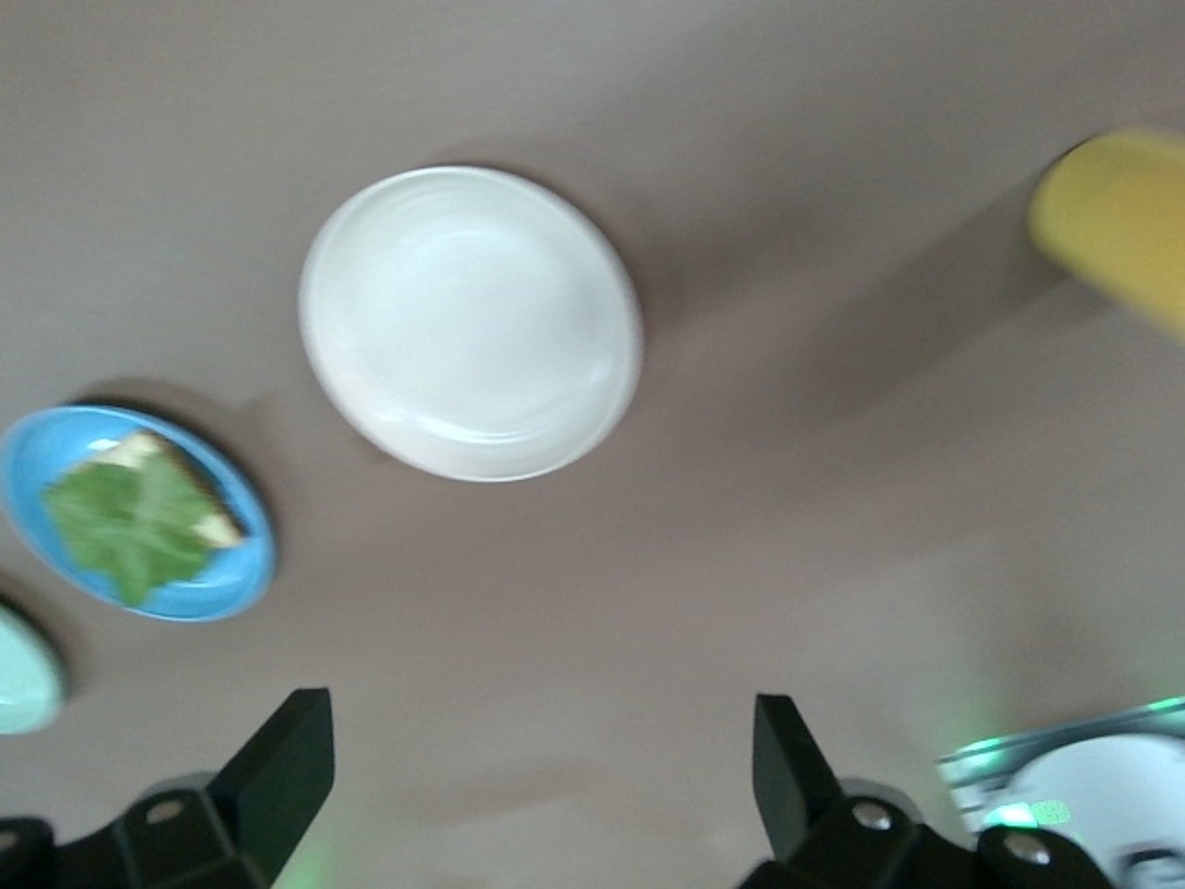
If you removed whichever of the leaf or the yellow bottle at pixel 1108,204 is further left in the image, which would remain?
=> the yellow bottle
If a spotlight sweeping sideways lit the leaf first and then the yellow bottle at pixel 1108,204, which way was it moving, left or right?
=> right
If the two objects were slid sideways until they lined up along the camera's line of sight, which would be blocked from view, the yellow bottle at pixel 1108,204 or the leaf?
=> the leaf
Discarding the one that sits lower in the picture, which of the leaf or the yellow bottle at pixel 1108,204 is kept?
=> the yellow bottle
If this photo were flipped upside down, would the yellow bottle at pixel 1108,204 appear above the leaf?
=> no
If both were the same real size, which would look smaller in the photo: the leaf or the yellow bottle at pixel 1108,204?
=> the leaf
